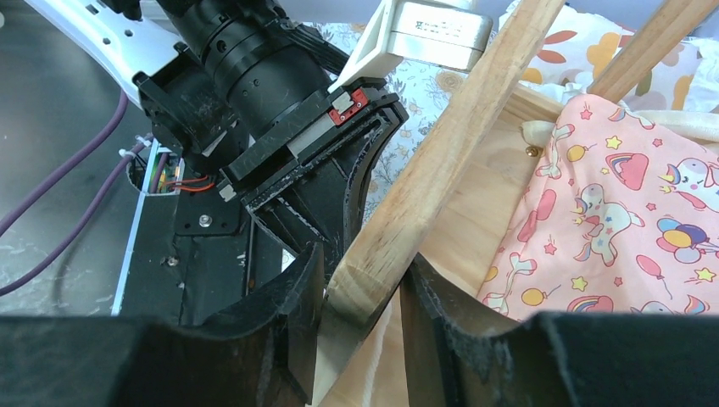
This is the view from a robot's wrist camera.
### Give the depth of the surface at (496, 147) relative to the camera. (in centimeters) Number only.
34.3

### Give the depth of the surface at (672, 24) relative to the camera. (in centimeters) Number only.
25.4

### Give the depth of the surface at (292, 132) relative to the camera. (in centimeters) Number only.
18.0

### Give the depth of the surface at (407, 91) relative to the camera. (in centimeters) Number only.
52.3

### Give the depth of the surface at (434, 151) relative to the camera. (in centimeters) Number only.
11.6

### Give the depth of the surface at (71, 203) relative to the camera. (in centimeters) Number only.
41.3

